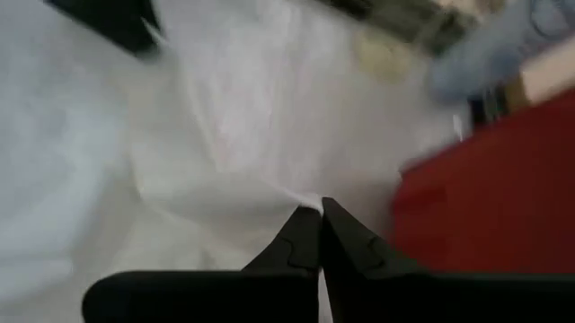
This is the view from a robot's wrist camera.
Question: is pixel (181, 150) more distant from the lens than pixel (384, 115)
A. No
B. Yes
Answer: A

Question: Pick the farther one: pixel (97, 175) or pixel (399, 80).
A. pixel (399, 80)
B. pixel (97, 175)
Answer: A

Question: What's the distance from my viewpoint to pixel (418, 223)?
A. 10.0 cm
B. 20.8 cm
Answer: B

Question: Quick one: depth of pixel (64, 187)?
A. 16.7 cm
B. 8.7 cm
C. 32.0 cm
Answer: A

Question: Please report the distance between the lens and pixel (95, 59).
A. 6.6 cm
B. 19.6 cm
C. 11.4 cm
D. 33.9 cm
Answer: B

